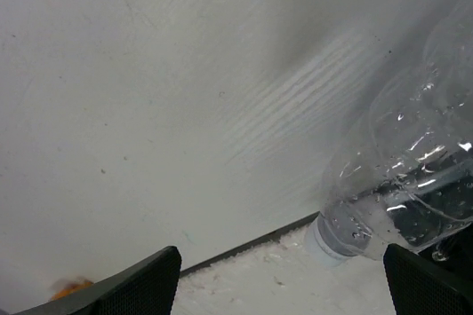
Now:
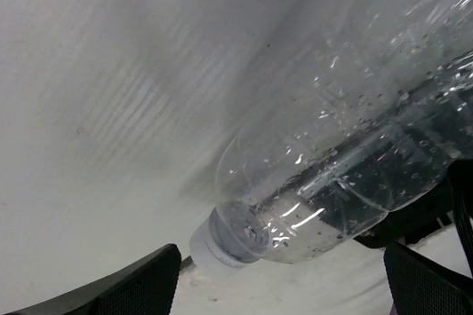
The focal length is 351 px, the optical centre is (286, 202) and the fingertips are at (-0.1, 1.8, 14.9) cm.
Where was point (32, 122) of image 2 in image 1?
[191, 79]
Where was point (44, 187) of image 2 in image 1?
[182, 135]
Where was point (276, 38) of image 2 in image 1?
[399, 47]
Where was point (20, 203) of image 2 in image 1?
[162, 143]
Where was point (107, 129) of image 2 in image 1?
[240, 98]
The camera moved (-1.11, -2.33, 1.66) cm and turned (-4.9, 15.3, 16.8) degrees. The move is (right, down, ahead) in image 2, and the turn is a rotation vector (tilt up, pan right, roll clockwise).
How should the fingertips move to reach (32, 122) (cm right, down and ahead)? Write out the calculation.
Match in image 1: (191, 79)
Lens distortion: small
Without the rotation = (191, 79) rotated by (4.9, -15.3, -16.8) degrees = (31, 79)
Shift in y = 79 − 122 = -43 px
Pixels from centre = 79 − 202 = -123 px
Depth = (focal length × move down − pixels from centre × move ahead) / shift = (351 × (-2.33) − (-123) × 1.66) / (-43) = (-817.83 − (-204.18)) / (-43) = -613.65 / (-43) = 14.3 cm
Right of the camera ≈ -10.5 cm
Down from the camera ≈ -3.3 cm
From the fingertips = (right, down, depth) − fingertips = (-10.5, -3.3, 14.3) − (-0.1, 1.8, 14.9) = (-10.4, -5.1, -0.6) cm
Would the fingertips close on that exact spot? no
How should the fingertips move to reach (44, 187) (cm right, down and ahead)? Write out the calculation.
Match in image 1: (182, 135)
Lens distortion: small
Without the rotation = (182, 135) rotated by (4.9, -15.3, -16.8) degrees = (43, 146)
Shift in y = 146 − 187 = -41 px
Pixels from centre = 146 − 202 = -56 px
Depth = (focal length × move down − pixels from centre × move ahead) / shift = (351 × (-2.33) − (-56) × 1.66) / (-41) = (-817.83 − (-92.96)) / (-41) = -724.87 / (-41) = 17.7 cm
Right of the camera ≈ -12.4 cm
Down from the camera ≈ -0.8 cm
From the fingertips = (right, down, depth) − fingertips = (-12.4, -0.8, 17.7) − (-0.1, 1.8, 14.9) = (-12.3, -2.6, 2.8) cm
Would the fingertips close on that exact spot? no
